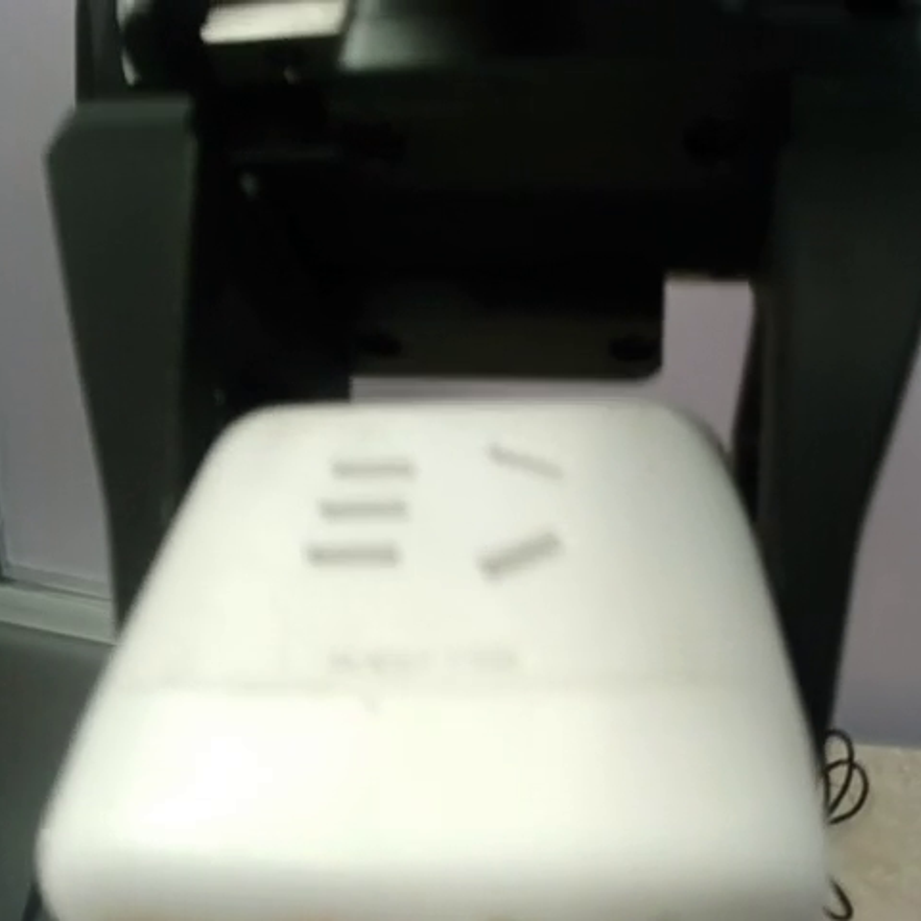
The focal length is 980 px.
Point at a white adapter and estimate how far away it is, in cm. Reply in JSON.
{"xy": [448, 666], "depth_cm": 6.8}
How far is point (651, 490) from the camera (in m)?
0.09
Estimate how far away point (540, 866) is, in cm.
5.7
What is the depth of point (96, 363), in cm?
9.7
